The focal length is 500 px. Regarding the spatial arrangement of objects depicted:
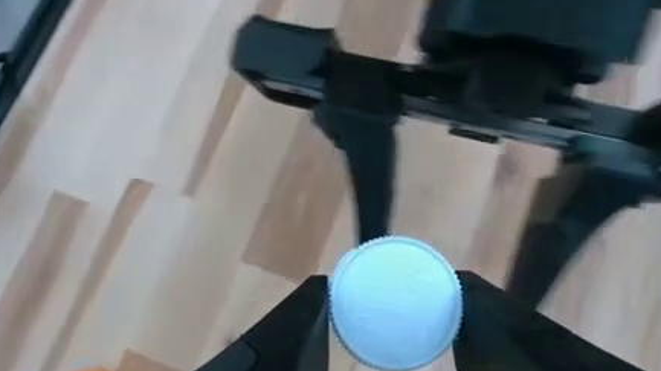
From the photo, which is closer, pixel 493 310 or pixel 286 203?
pixel 493 310

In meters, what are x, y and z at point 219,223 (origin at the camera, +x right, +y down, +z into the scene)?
(-0.071, 0.025, 0.319)

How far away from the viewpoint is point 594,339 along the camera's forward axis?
297 millimetres

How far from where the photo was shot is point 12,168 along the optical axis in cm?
32.9

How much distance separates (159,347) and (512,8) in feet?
0.893

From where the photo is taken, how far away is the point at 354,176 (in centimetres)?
17.5

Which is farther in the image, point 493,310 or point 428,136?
point 428,136

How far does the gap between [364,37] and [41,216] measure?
24.6 cm

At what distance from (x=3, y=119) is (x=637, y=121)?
1.207 feet

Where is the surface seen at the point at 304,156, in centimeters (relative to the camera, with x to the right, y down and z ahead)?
(-1.7, -1.9, 33.1)

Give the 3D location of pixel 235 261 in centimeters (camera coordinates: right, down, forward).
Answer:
(-5.9, 4.8, 31.2)

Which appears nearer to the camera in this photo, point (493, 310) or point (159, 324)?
point (493, 310)

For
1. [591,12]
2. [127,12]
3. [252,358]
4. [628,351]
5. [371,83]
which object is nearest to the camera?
[252,358]

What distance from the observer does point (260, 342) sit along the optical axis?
0.072 metres

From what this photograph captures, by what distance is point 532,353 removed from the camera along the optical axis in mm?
67

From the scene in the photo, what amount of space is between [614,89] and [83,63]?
0.370 metres

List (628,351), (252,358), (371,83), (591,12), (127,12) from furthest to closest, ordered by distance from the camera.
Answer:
1. (127,12)
2. (628,351)
3. (371,83)
4. (591,12)
5. (252,358)

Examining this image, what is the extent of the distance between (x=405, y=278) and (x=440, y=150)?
0.254 meters

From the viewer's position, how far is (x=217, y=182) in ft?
1.070

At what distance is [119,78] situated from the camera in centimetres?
34.7

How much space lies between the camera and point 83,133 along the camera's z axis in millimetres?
336

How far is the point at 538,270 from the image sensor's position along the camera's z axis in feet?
0.547

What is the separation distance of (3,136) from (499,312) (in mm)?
358
